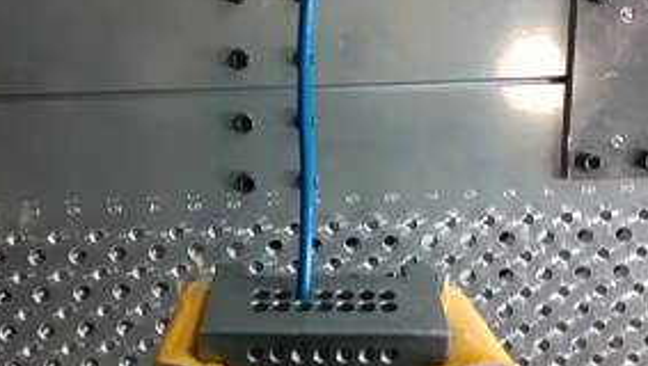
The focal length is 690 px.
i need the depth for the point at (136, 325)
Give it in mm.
Roughly 357 mm from the viewpoint.
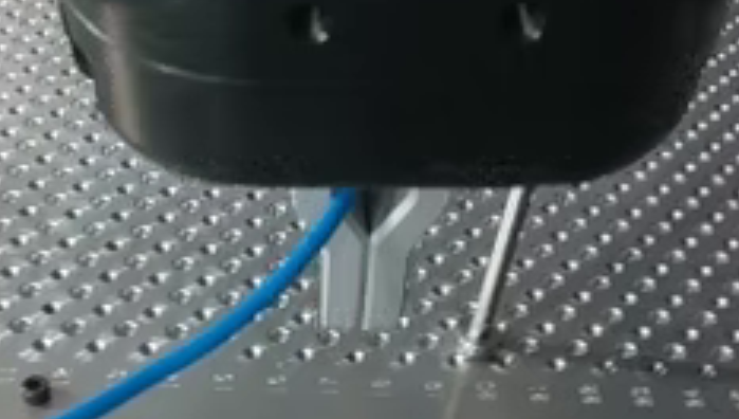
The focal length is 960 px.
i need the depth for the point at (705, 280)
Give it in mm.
Roughly 438 mm from the viewpoint.
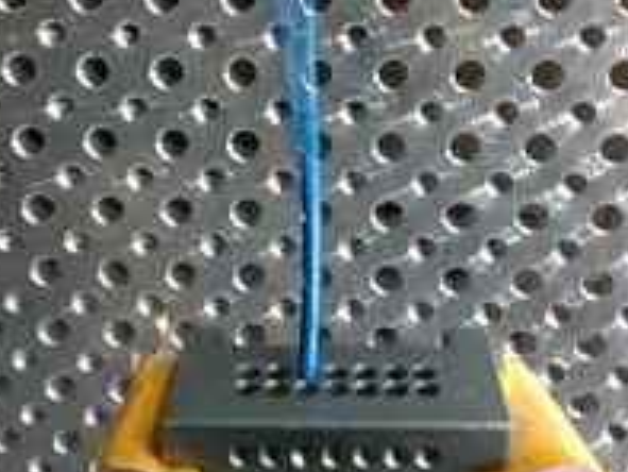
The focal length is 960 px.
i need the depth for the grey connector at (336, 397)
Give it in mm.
Roughly 112 mm from the viewpoint.
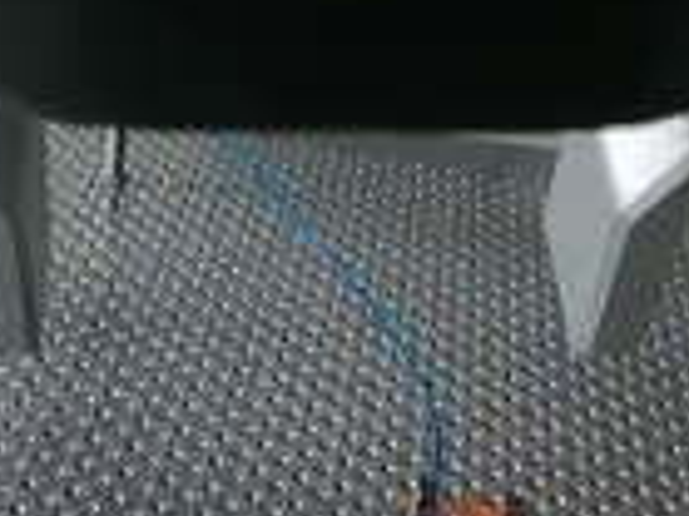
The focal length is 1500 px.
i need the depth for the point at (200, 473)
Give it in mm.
Roughly 697 mm from the viewpoint.
